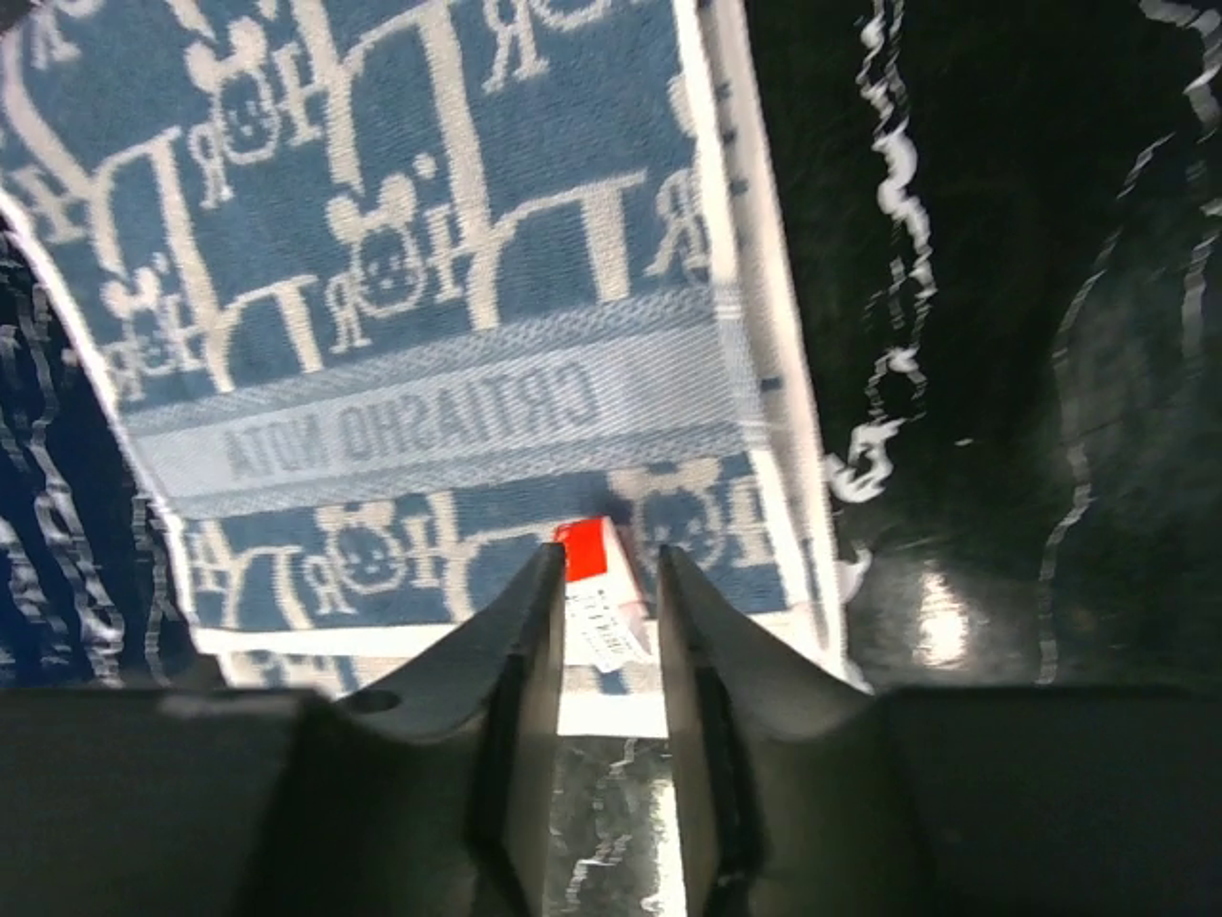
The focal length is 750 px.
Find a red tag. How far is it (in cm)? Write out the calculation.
Position in the image: (579, 535)
Opposite edges: (576, 521), (589, 575)
Span in pixels = √((589 - 576)² + (575 - 521)²) = 56 px
True span ≈ 1.5 cm
Depth = focal length · true span / span in pixels = 750 · 1.5 / 56 = 20.1 cm
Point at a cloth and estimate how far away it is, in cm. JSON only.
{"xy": [388, 266], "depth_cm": 21.9}
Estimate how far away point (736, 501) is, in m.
0.202
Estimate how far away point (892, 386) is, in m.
0.179
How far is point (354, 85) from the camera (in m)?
0.204
